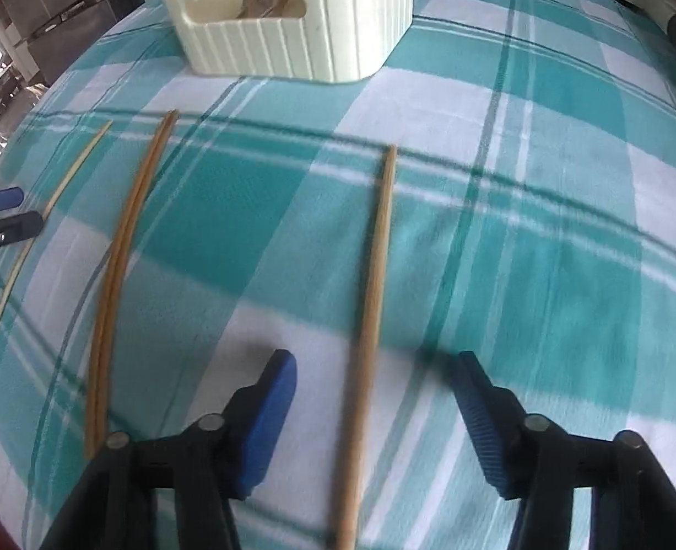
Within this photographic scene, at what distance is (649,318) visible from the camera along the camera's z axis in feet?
0.358

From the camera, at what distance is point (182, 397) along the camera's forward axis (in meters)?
0.127

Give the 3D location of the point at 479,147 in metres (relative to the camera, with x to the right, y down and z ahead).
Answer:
(0.073, -0.068, 0.159)

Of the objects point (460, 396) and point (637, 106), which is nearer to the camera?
point (460, 396)

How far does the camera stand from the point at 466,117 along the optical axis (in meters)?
0.168

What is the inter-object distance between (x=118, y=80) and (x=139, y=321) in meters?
0.277

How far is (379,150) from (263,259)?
80 mm

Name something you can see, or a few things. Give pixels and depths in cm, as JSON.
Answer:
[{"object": "tan wooden chopstick", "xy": [377, 260], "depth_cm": 13.9}]

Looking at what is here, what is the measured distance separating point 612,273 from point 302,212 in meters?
0.152

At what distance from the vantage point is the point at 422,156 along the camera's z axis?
16.0 cm

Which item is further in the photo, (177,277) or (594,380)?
(177,277)

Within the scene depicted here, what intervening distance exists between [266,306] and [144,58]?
324 millimetres

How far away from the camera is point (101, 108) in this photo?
9.18 inches

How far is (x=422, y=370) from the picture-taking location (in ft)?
0.396

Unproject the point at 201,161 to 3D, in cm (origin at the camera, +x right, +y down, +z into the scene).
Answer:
(-8.0, -6.5, 17.8)

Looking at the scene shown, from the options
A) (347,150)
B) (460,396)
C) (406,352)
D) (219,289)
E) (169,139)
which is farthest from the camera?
(169,139)

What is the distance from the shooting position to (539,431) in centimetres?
6.5

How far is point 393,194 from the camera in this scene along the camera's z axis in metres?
0.153
